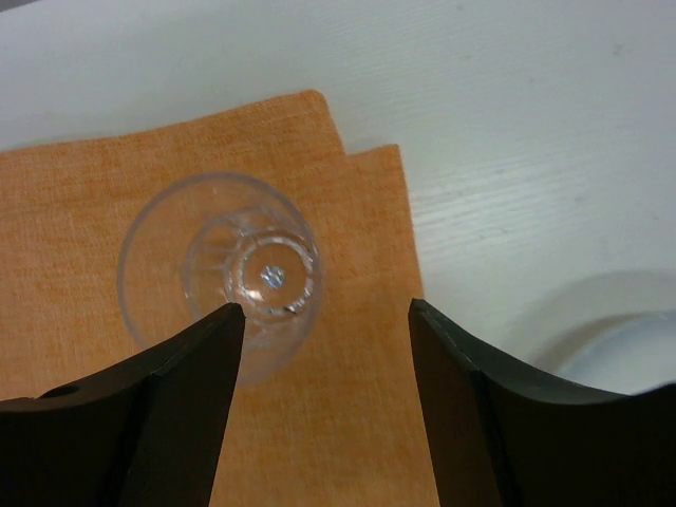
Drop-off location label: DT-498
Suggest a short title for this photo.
Gripper above a clear cup
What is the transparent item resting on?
An orange cloth
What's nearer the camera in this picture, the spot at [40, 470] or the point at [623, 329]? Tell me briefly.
The spot at [40, 470], I think.
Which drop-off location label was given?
The drop-off location label is DT-498.
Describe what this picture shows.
Seen from above, two dark gripper fingers reach in from the bottom edge towards a clear cup on an orange cloth, with a pale surface around it and a white rounded object partly in view at the right.
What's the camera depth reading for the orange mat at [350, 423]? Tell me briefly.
Approximately 23.4cm.
